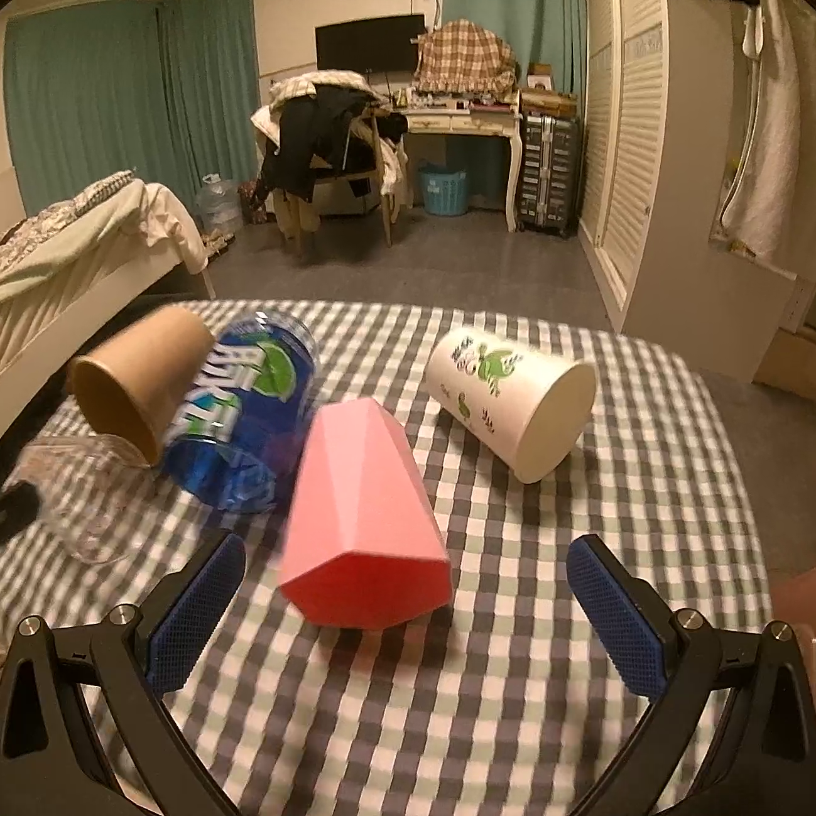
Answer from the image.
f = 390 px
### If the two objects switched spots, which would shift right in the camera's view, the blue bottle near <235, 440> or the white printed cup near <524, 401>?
the blue bottle

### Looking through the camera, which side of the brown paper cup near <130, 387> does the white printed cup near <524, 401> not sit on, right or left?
left

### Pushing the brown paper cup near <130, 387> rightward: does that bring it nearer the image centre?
yes

